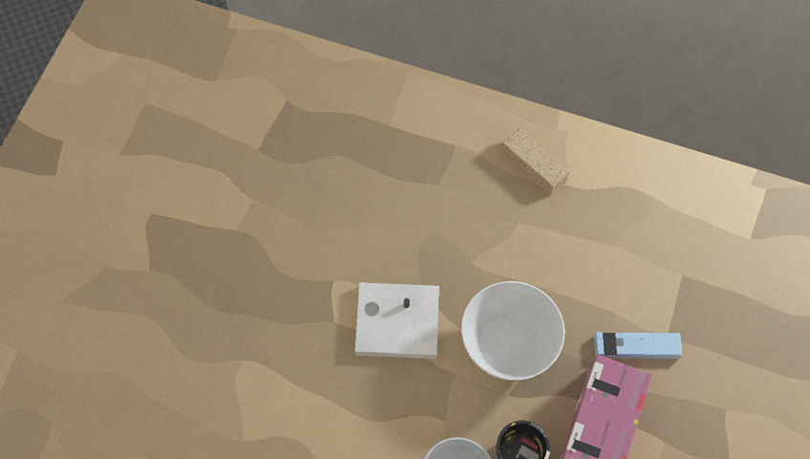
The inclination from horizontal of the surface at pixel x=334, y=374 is 0 deg.
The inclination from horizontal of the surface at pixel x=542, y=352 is 59 deg.
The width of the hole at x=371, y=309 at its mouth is 14 mm.
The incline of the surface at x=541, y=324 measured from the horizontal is 60 deg.
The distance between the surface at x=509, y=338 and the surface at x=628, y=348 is 109 mm.
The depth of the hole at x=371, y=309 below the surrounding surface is 8 mm.
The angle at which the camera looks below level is 66 deg.
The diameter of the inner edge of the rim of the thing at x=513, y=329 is 89 mm.
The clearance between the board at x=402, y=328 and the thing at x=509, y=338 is 31 mm.
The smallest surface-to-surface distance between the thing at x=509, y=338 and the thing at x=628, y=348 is 45 mm.
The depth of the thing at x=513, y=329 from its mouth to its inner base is 43 mm.
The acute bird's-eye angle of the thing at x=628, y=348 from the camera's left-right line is 0 deg.
